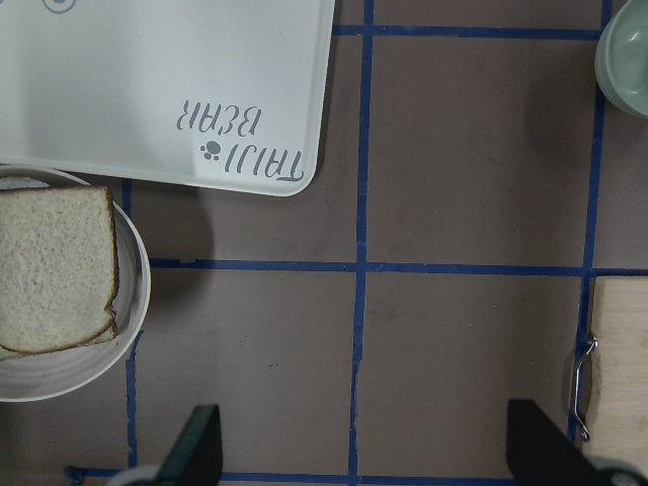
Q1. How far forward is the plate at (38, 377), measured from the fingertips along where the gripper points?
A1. Around 29.9 centimetres to go.

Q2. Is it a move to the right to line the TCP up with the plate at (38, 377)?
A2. No.

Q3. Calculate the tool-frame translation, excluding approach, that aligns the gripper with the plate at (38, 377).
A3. Go 30.1 centimetres left and 11.1 centimetres down.

